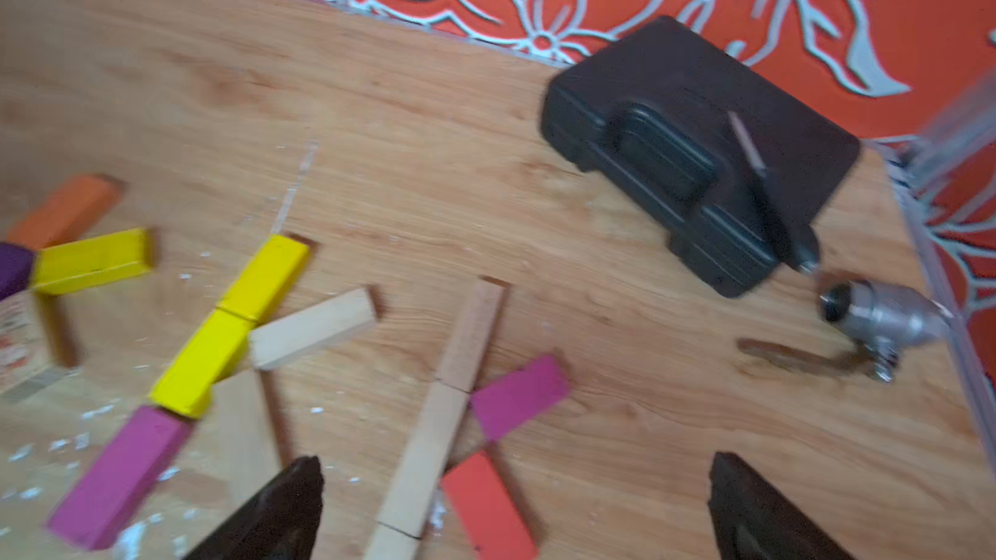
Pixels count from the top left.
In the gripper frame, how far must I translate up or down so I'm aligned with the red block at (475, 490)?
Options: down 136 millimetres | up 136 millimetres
down 136 millimetres
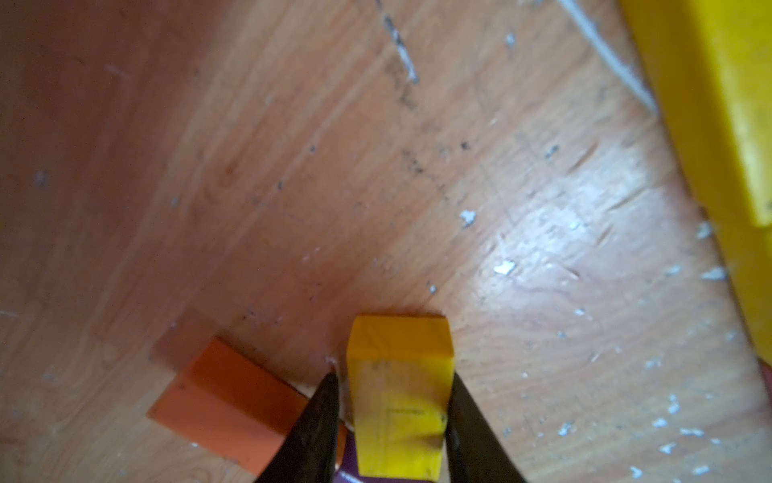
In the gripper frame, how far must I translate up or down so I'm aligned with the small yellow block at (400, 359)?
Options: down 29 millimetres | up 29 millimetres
up 29 millimetres
